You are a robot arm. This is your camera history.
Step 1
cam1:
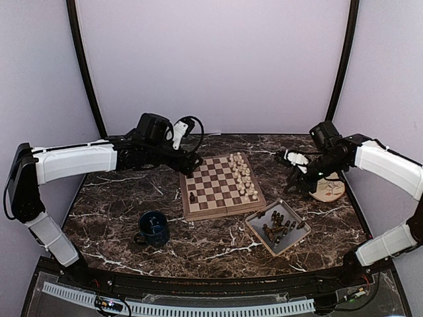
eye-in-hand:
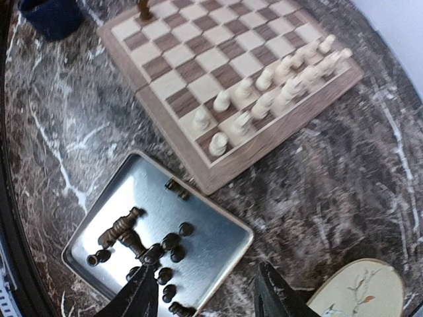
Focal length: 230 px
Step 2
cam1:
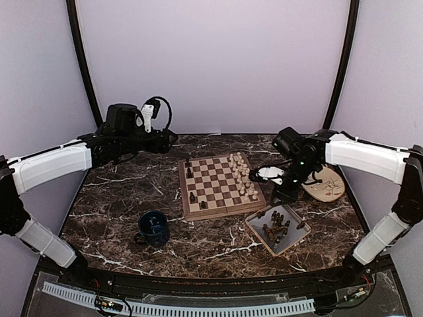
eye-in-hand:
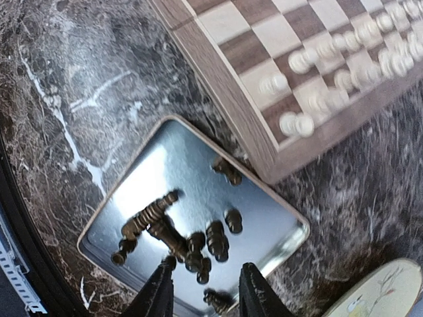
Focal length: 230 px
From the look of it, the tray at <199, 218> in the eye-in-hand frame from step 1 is 24 cm from the camera.
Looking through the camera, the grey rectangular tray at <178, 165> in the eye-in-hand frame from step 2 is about 19 cm away.
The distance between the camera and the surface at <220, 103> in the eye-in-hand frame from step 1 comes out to 24 cm.
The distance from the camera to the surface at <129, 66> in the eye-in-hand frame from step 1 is 25 cm.
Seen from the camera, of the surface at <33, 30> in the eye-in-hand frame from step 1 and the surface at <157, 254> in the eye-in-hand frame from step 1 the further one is the surface at <33, 30> in the eye-in-hand frame from step 1.
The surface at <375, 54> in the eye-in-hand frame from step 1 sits 30 cm from the camera.
